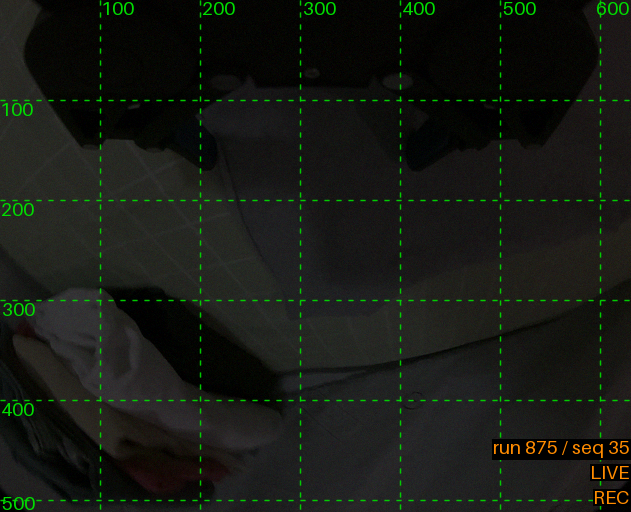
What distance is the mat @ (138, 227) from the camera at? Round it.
18 cm
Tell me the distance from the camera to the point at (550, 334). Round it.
29 cm
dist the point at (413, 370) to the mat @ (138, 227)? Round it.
35 cm
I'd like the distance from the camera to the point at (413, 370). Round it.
34 cm
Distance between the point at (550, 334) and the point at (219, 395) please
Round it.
43 cm
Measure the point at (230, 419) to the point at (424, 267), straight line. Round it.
23 cm
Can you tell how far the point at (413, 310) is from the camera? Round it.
26 cm
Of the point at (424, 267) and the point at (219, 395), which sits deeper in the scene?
the point at (219, 395)
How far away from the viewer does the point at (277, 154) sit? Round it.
14 cm
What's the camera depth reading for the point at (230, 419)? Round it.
24 cm
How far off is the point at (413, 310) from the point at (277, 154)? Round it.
20 cm
